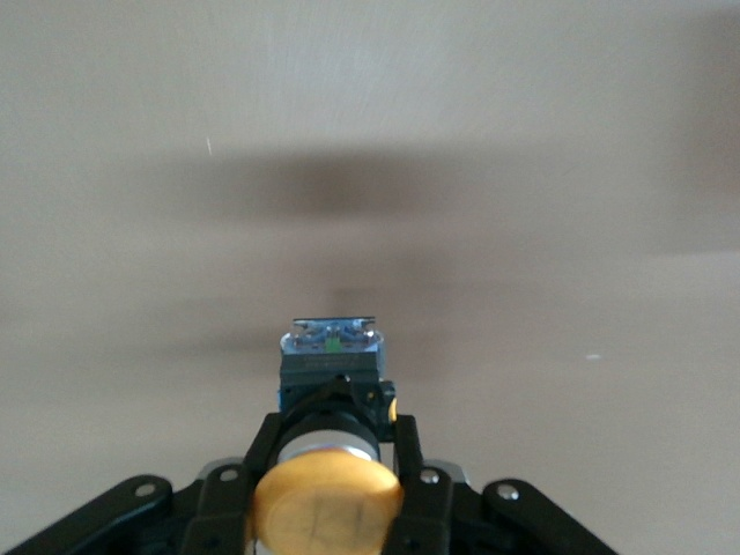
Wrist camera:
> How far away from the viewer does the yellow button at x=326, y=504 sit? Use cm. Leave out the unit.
10.3
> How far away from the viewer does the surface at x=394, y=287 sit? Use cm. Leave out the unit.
23.7
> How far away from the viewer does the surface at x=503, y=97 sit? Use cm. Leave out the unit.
21.0
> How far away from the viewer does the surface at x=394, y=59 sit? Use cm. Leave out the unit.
20.3
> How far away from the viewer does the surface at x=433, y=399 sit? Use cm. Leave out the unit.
26.0
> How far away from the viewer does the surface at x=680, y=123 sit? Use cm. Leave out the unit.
21.7
